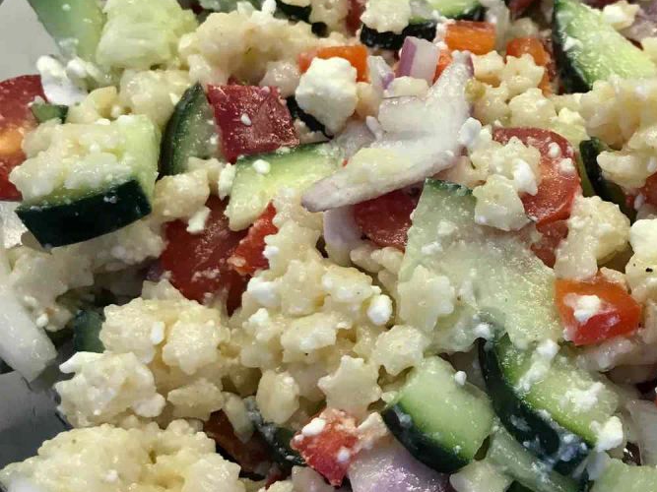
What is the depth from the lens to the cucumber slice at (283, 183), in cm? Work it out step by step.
Opposite edges: (226, 215), (337, 146)
Actual span across the line of sight ≈ 2.3 cm
Span in pixels = √((337 − 226)² + (215 − 146)²) = 131 px
Focal length ≈ 1250 px
Distance = focal length × actual span / span in pixels = 1250 × 2.3 / 131 = 21.9 cm
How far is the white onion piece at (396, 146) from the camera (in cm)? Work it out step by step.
Opposite edges: (302, 202), (469, 101)
Actual span across the line of sight ≈ 3.2 cm
Span in pixels = √((469 − 302)² + (202 − 101)²) = 195 px
Distance = focal length × actual span / span in pixels = 1250 × 3.2 / 195 = 20.5 cm
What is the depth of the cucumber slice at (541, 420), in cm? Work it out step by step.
Opposite edges: (477, 352), (594, 442)
Actual span across the line of sight ≈ 2.2 cm
Span in pixels = √((594 − 477)² + (442 − 352)²) = 148 px
Distance = focal length × actual span / span in pixels = 1250 × 2.2 / 148 = 18.6 cm
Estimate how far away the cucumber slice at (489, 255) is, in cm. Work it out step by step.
Opposite edges: (458, 185), (458, 349)
Actual span across the line of sight ≈ 2.6 cm
Span in pixels = 349 − 185 = 164 px
Distance = focal length × actual span / span in pixels = 1250 × 2.6 / 164 = 19.8 cm
